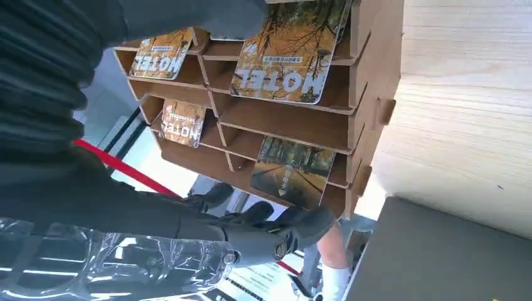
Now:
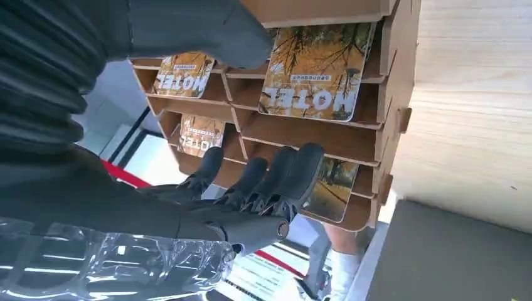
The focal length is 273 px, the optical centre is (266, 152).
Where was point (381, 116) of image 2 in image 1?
[352, 101]
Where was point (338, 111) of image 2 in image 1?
[306, 93]
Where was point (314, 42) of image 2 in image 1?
[288, 23]
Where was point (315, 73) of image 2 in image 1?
[287, 54]
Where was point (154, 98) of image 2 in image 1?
[135, 82]
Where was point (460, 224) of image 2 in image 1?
[448, 224]
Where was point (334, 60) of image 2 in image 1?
[306, 41]
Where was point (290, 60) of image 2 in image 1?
[264, 41]
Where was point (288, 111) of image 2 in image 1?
[258, 93]
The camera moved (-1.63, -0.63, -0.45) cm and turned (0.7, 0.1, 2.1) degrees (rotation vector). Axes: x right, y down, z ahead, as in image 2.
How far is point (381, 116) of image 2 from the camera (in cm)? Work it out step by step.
In image 1: (352, 101)
Lens distortion: small
With the camera's turn undone = (352, 101) rotated by (-0.7, -0.1, -2.1) degrees = (349, 101)
Disparity in x = 349 − 381 = -32 px
Pixels from centre = 349 − 266 = 83 px
Depth = (focal length × move right − pixels from centre × move ahead) / disparity = (273 × (-1.63) − 83 × (-0.45)) / (-32) = (-444.99 − (-37.35)) / (-32) = -407.64 / (-32) = 12.7 cm
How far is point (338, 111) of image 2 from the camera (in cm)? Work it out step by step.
In image 1: (306, 93)
Lens distortion: small
With the camera's turn undone = (306, 93) rotated by (-0.7, -0.1, -2.1) degrees = (303, 95)
Disparity in x = 303 − 338 = -35 px
Pixels from centre = 303 − 266 = 37 px
Depth = (focal length × move right − pixels from centre × move ahead) / disparity = (273 × (-1.63) − 37 × (-0.45)) / (-35) = (-444.99 − (-16.65)) / (-35) = -428.34 / (-35) = 12.2 cm
